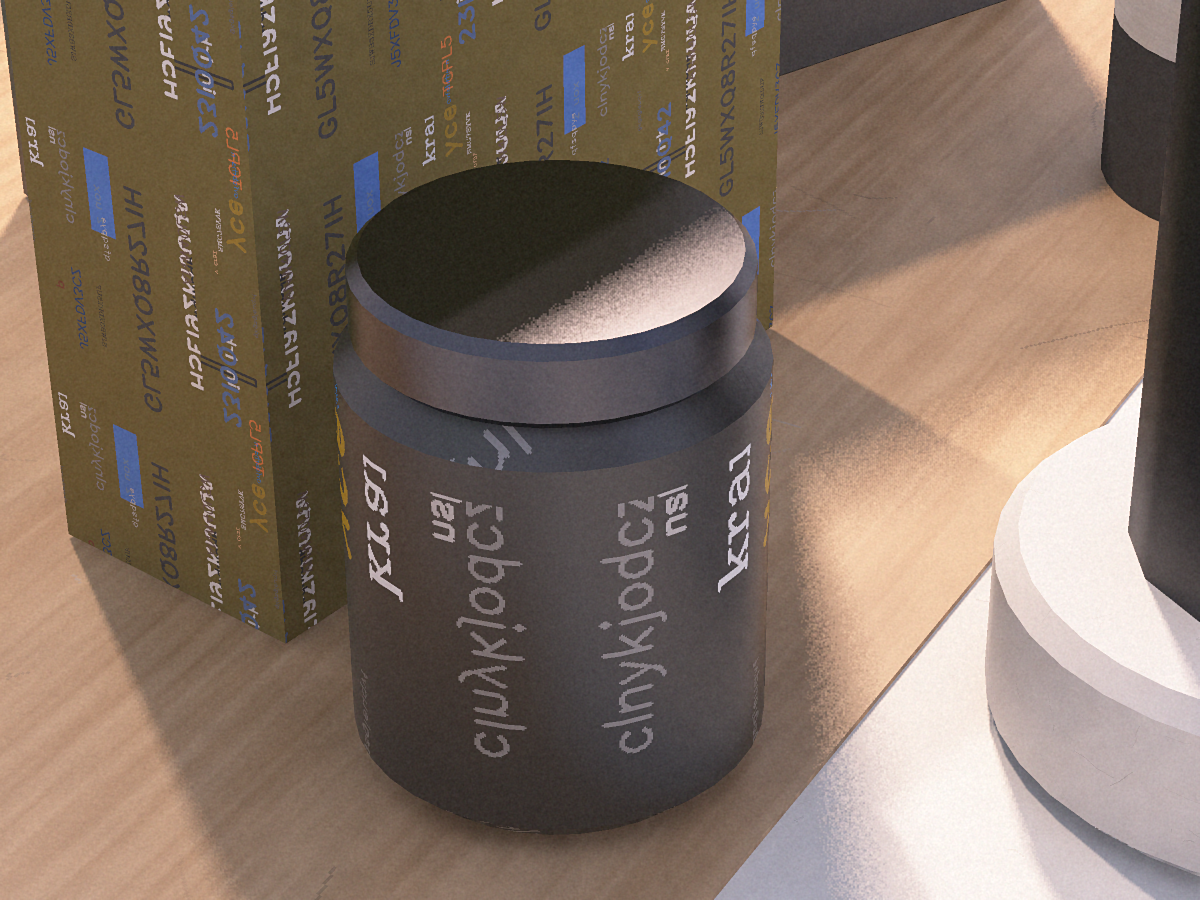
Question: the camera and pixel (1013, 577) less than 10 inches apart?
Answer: no

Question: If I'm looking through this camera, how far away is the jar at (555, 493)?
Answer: 18.4 inches

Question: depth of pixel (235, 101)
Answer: 19.7 inches

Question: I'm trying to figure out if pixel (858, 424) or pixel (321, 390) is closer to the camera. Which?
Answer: pixel (321, 390)

